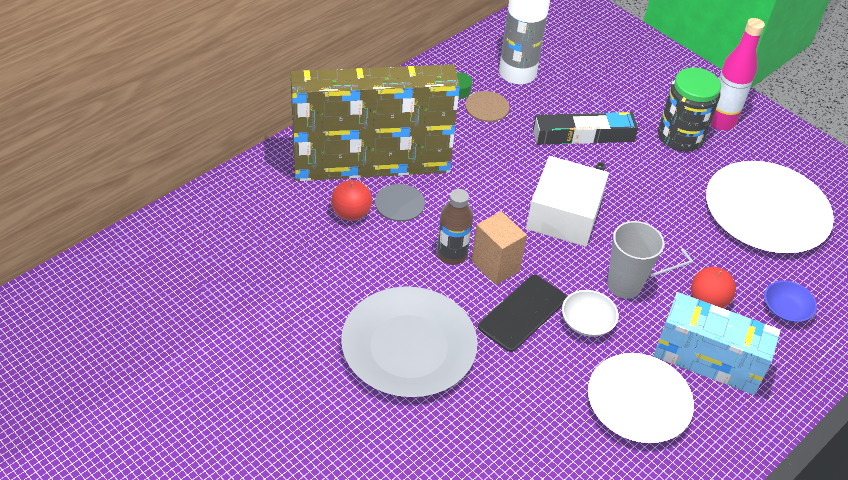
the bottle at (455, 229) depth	1.73 meters
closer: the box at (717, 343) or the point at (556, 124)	The box at (717, 343)
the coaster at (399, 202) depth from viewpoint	1.88 meters
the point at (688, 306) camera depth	1.65 meters
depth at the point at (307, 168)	1.88 meters
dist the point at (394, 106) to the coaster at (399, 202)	0.18 meters
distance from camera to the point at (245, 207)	1.85 meters
